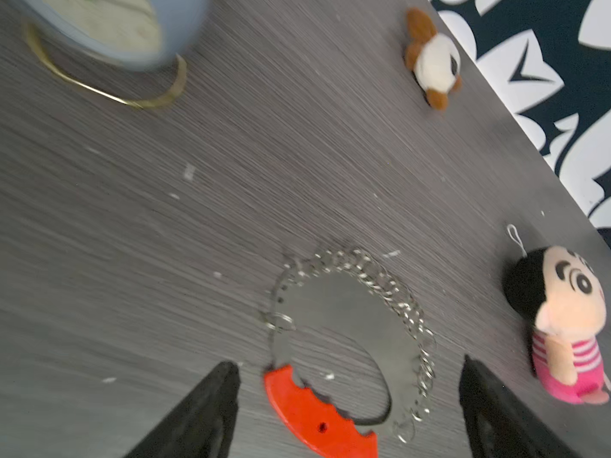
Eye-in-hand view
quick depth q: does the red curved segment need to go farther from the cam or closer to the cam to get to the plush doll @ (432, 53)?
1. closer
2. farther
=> 2
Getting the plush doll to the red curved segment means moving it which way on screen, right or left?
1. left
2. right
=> 1
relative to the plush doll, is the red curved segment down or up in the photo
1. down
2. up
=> 1
